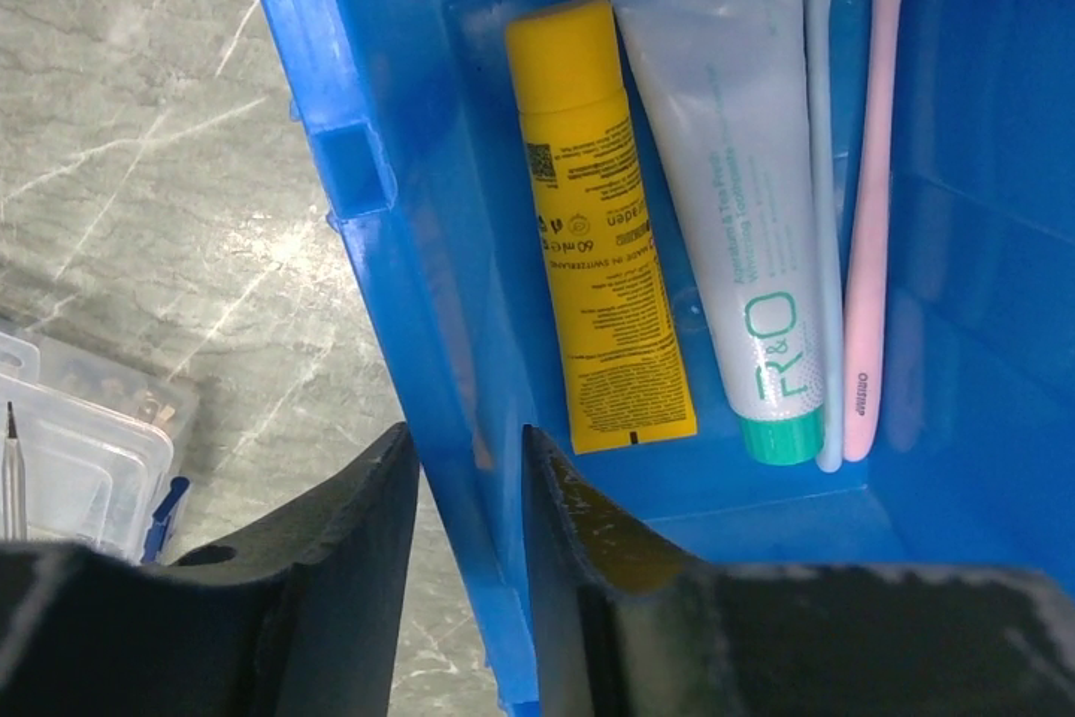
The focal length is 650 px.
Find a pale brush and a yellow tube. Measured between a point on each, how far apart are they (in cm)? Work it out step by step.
Pale brush: pixel (820, 224), depth ≈ 19.4 cm
Yellow tube: pixel (599, 241), depth ≈ 18.7 cm
Gap across the image ≈ 6.8 cm
Depth gap = 19.4 − 18.7 = 0.7 cm
Total distance = √(gap across the image² + depth gap²) = √(6.8² + 0.7²) = 6.8 cm
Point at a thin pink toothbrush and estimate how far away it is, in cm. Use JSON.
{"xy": [869, 241], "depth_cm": 20.2}
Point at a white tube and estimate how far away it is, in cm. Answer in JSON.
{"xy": [738, 196], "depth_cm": 18.5}
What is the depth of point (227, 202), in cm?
21.2
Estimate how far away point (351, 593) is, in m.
0.078
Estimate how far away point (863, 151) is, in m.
0.191
